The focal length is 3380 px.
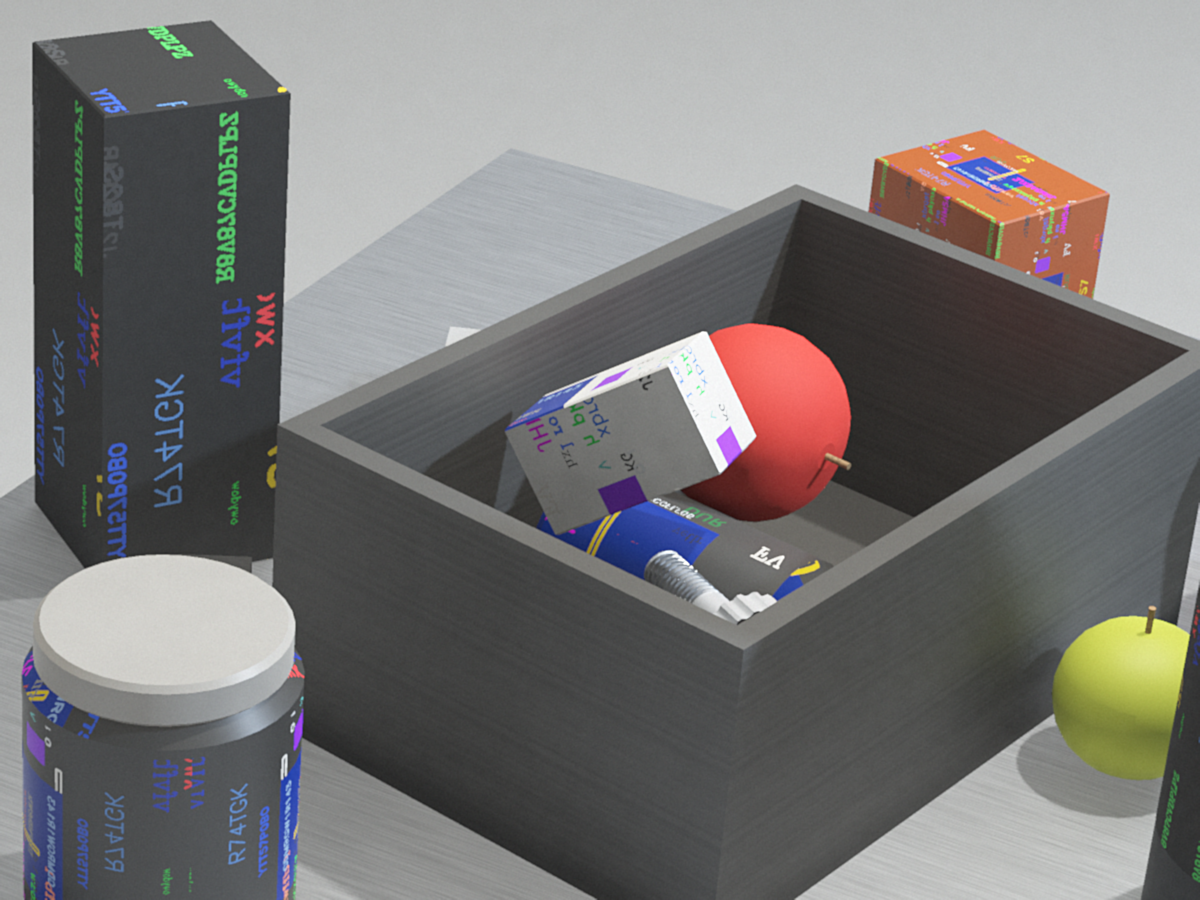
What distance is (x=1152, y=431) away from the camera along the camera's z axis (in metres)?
1.232

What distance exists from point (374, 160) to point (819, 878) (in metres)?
2.341

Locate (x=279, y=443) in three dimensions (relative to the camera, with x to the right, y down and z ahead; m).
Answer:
(-0.110, -0.002, 1.156)

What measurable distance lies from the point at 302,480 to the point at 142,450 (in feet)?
0.403

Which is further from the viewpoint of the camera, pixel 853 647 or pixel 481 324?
pixel 481 324

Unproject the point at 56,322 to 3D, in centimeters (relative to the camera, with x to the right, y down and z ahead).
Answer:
(-20.4, -4.8, 127.0)

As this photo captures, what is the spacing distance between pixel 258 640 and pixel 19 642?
223 millimetres

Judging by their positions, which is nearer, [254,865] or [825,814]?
[254,865]

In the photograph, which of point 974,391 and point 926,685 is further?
point 974,391

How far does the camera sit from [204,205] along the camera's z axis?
1221mm

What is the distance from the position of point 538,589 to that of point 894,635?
123 millimetres

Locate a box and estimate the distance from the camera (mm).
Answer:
[631, 434], 1188 mm

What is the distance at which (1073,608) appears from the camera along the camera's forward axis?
1.233 m

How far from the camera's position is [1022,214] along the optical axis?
137.6 centimetres

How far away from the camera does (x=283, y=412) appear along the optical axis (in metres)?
1.415

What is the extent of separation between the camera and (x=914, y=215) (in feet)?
4.611

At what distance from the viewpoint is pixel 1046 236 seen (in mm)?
1388

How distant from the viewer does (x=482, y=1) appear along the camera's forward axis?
12.594ft
